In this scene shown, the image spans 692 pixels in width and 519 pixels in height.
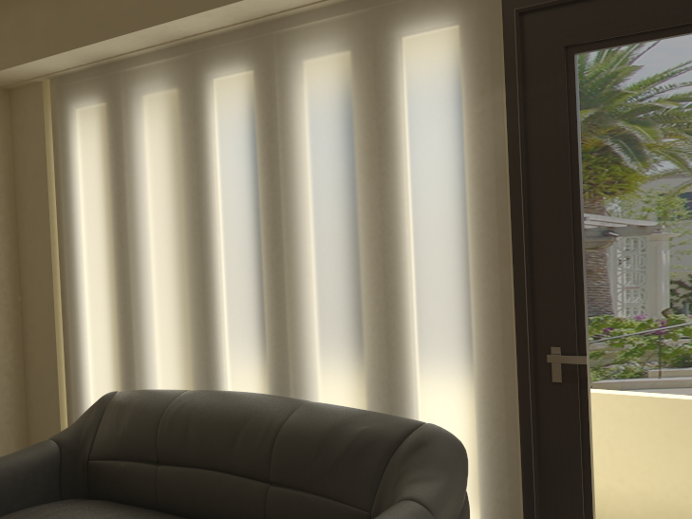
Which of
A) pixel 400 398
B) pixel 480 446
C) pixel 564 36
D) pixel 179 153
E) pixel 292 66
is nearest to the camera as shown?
pixel 564 36

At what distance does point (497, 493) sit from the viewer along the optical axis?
3.21 m

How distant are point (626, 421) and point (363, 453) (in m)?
0.97

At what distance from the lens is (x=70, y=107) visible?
15.7 feet

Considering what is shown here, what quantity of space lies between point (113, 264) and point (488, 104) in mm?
2372

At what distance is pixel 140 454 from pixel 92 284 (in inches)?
49.0

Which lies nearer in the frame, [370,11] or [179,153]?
[370,11]

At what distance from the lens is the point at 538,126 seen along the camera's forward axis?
310 centimetres

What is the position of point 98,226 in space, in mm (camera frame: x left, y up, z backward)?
(1356, 182, -4662)

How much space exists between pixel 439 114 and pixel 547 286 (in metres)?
0.80

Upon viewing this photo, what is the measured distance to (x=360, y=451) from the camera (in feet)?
10.3

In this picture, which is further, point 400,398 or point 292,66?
point 292,66

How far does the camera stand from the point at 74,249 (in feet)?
15.8

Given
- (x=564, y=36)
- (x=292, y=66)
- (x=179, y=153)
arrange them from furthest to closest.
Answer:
1. (x=179, y=153)
2. (x=292, y=66)
3. (x=564, y=36)

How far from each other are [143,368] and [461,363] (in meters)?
1.94

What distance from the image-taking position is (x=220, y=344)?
4115 mm

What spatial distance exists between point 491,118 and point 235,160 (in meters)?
1.36

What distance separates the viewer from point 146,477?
3789 mm

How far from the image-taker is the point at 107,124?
458 cm

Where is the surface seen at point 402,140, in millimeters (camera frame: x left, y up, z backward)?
(-228, 482, -3420)

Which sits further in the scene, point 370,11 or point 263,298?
point 263,298

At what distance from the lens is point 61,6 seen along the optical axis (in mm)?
4319

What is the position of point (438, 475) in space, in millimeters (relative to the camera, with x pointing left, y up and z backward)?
(-327, -767, -2971)
